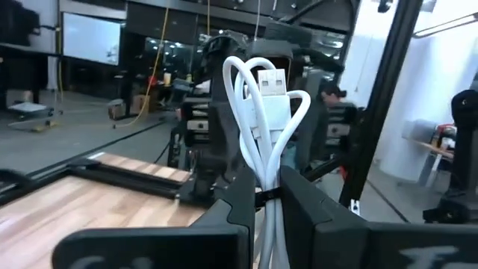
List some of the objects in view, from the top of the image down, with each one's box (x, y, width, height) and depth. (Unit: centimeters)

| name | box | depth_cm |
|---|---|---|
| cardboard box | [131, 95, 18, 21] | 441.8 |
| cardboard box | [108, 99, 17, 21] | 410.3 |

